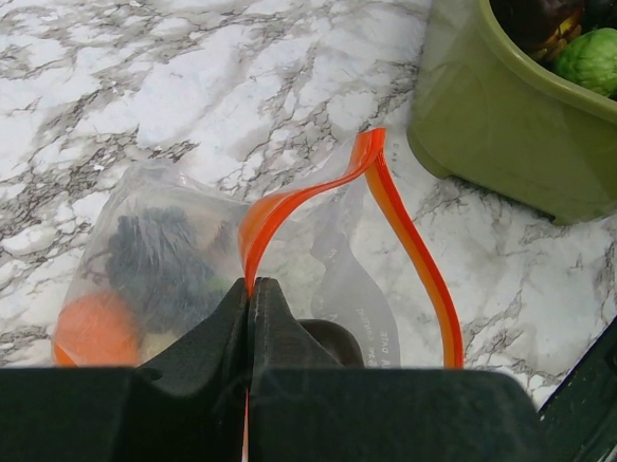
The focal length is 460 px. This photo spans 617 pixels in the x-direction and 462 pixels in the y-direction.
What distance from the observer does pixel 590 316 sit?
0.473 metres

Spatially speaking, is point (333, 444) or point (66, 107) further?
point (66, 107)

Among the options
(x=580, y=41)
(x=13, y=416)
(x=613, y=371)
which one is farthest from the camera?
(x=580, y=41)

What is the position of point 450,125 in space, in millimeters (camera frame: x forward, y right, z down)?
(426, 128, -96)

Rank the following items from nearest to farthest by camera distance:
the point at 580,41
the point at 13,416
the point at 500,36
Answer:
the point at 13,416 → the point at 500,36 → the point at 580,41

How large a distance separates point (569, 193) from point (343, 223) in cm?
21.2

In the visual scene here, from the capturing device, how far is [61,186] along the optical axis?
1.218ft

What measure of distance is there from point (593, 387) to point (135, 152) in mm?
472

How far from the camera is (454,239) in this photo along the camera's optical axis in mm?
464

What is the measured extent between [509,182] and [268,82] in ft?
0.850

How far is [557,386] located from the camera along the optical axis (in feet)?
1.409

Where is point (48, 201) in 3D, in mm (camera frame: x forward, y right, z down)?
(363, -215, -25)

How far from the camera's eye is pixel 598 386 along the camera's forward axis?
1.450ft

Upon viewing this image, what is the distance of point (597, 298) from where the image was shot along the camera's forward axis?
1.591ft

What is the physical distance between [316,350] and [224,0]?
1.702ft

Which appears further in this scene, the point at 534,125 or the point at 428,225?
the point at 428,225

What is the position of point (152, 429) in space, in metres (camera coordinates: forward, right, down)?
(0.041, -0.014, 0.018)

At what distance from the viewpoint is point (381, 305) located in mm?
411

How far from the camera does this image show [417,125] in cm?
46.7

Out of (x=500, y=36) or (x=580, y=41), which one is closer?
(x=500, y=36)

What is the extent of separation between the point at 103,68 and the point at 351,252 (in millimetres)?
297

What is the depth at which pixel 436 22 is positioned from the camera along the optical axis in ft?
1.655

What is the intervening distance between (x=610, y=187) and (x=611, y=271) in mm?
130
